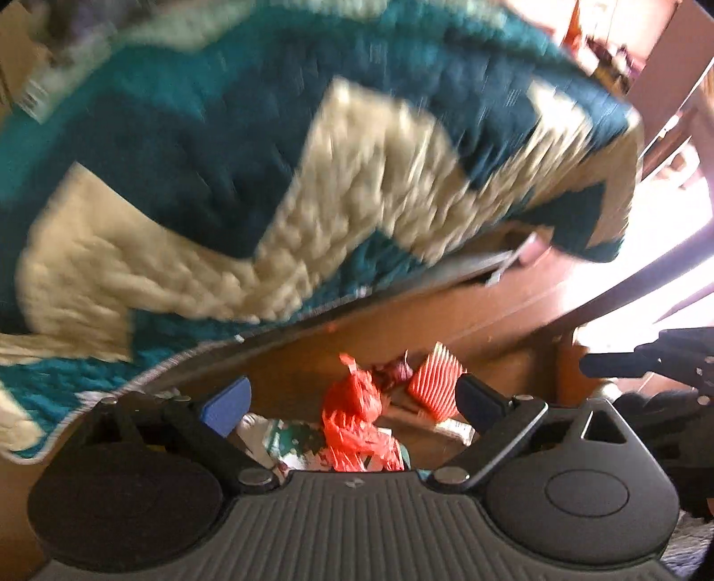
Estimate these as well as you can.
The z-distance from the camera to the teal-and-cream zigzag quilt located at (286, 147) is fourteen centimetres.
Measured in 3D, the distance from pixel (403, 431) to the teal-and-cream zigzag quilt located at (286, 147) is forty-three centimetres.
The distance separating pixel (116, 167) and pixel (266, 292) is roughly twelve centimetres.
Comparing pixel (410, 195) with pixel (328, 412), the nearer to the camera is pixel (410, 195).
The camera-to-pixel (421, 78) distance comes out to sixteen centimetres.
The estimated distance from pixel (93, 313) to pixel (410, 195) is nineteen centimetres.
